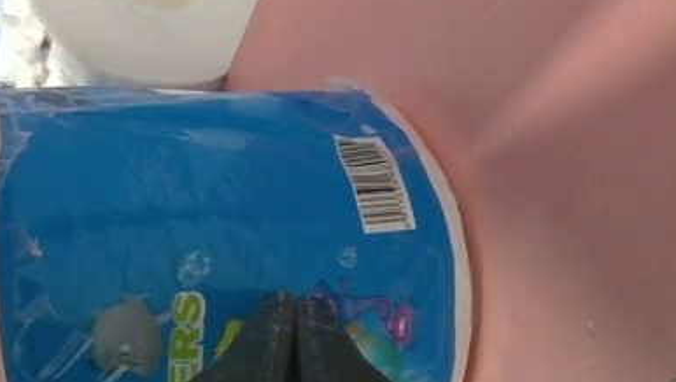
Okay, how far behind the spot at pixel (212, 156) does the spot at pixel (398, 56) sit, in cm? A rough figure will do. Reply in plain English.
Approximately 5 cm.
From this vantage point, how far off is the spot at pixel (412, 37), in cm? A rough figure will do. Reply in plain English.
The depth is 20 cm.
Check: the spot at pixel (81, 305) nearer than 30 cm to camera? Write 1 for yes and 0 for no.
1
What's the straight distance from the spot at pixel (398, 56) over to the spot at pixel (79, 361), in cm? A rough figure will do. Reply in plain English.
About 11 cm, straight-line.
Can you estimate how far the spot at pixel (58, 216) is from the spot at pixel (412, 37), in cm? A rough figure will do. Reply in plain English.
Approximately 10 cm.
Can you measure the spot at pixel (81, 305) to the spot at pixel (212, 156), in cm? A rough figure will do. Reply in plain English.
Looks like 4 cm.
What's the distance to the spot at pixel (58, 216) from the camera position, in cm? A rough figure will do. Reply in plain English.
14 cm.
